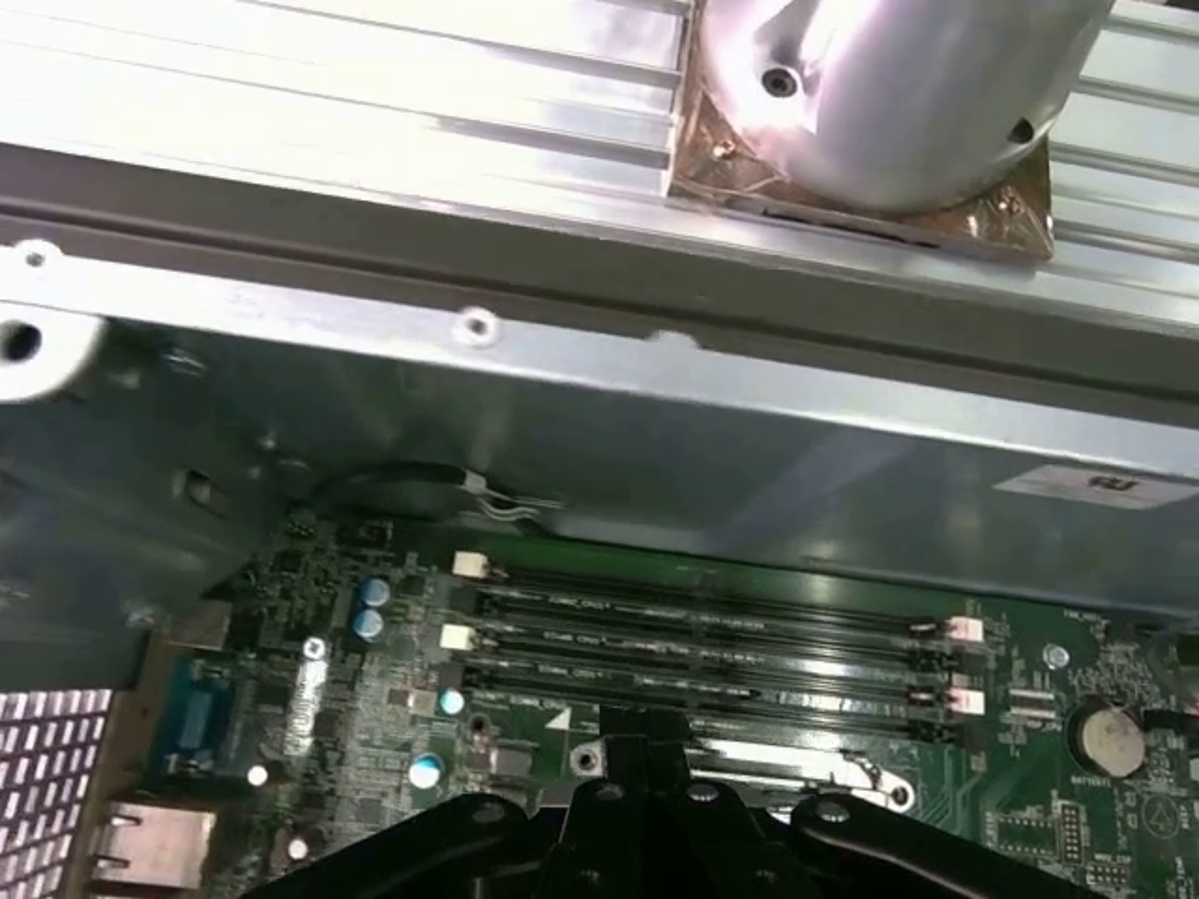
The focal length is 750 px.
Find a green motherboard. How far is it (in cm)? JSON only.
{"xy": [405, 665], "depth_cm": 21.8}
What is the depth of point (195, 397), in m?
0.131
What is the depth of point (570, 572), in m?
0.229
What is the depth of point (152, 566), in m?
0.142
